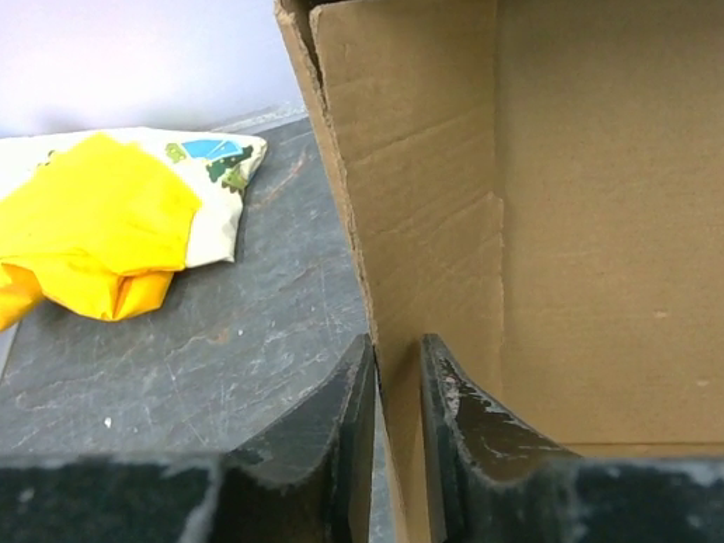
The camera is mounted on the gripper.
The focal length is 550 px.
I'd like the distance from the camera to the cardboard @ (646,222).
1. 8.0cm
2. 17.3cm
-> 2
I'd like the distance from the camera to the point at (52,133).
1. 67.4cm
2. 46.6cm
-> 1
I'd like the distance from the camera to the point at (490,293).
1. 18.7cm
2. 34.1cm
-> 1
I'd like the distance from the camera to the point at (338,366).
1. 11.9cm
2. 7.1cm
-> 1
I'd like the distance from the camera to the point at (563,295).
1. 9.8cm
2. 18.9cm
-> 2
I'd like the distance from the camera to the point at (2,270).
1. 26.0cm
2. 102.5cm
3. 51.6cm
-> 3
